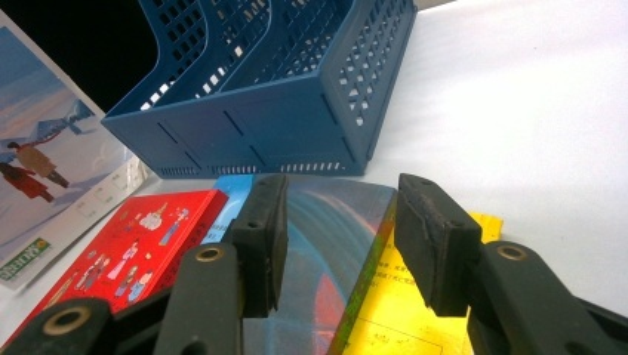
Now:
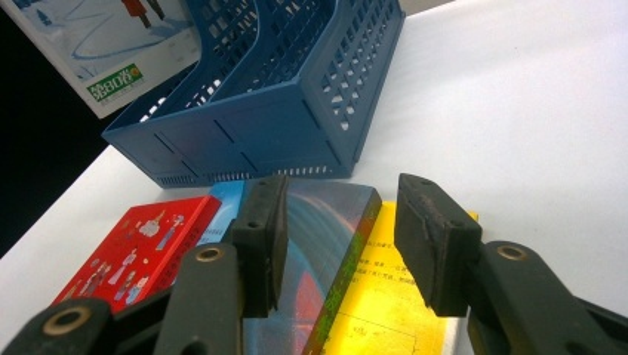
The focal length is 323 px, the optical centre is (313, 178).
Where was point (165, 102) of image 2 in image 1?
[168, 90]
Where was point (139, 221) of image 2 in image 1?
[139, 213]
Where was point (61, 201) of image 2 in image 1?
hidden
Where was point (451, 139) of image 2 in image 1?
[469, 140]
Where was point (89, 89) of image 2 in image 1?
moved
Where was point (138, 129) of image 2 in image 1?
[139, 117]
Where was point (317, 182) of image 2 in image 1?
[331, 180]
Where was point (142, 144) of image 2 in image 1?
[144, 133]
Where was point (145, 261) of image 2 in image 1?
[148, 255]
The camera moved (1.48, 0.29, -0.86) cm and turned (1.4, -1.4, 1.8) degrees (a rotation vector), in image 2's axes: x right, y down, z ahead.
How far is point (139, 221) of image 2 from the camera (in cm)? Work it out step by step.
Same point in image 1: (139, 213)
Lens distortion: small
With the camera's turn undone = (139, 213) rotated by (-1.4, 1.4, -1.8) degrees = (150, 226)
Disparity in x = 150 - 139 = 11 px
Pixels from centre = 150 - 313 = -163 px
Depth = (focal length · move right - pixels from centre · move ahead) / disparity = (323 · 1.48 - (-163) · (-0.86)) / 11 = (478.04 - 140.18) / 11 = 337.86 / 11 = 30.7 cm
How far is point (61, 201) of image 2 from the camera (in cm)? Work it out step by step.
Same point in image 1: hidden, so can't triangulate
Depth ≈ 51.5 cm
